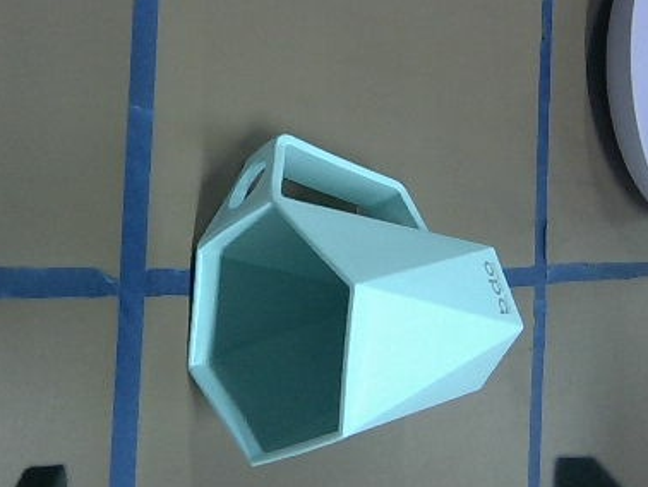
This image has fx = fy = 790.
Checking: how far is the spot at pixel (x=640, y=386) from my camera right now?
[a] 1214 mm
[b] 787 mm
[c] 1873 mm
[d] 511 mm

[d]

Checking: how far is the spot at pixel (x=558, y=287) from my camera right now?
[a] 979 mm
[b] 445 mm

[b]

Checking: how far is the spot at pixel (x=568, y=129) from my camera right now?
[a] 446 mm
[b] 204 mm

[a]

